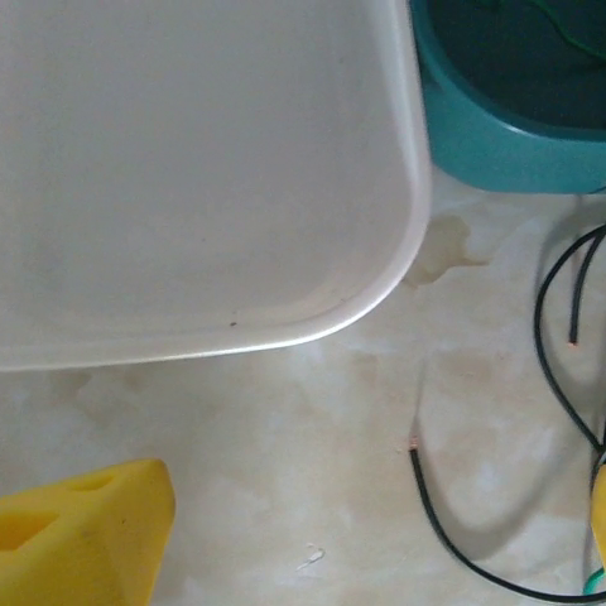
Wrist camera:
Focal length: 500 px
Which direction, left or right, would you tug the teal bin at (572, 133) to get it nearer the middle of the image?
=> left
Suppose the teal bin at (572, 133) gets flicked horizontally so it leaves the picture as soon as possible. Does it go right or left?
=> right
